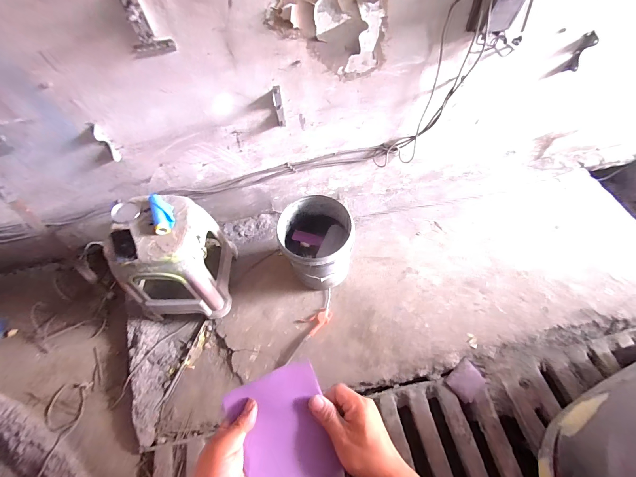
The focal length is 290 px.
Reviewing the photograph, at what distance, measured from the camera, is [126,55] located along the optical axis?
862mm

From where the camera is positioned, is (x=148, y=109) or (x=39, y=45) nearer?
(x=39, y=45)

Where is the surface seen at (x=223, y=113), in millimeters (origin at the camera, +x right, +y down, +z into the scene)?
(-360, -475, 1090)

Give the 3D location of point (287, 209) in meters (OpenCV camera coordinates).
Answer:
(-0.130, -0.123, 1.216)

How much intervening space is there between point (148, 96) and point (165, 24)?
0.778 feet

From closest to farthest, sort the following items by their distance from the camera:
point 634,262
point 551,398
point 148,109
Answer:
point 148,109, point 551,398, point 634,262

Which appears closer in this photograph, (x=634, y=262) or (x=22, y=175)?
(x=22, y=175)

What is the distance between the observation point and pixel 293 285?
4.700ft

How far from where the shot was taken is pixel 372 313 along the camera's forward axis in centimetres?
131.2

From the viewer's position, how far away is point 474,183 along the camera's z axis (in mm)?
1642

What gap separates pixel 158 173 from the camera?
48.50 inches

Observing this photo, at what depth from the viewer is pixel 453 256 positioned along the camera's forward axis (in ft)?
4.822

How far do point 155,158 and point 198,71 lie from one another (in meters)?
0.418

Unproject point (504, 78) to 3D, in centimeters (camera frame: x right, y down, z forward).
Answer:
(78.7, -67.3, 120.8)

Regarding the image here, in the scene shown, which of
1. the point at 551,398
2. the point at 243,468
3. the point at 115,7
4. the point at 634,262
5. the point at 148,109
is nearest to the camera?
the point at 243,468

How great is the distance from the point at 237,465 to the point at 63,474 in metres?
1.255

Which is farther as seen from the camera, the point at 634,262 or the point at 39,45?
the point at 634,262

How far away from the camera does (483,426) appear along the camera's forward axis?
1.113 m

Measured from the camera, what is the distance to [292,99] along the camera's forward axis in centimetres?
108.9

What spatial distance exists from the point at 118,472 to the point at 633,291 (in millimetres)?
2294

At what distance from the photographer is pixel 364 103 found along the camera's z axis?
1.175 metres

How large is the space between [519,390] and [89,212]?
200.5 cm

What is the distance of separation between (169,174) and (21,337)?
3.392ft
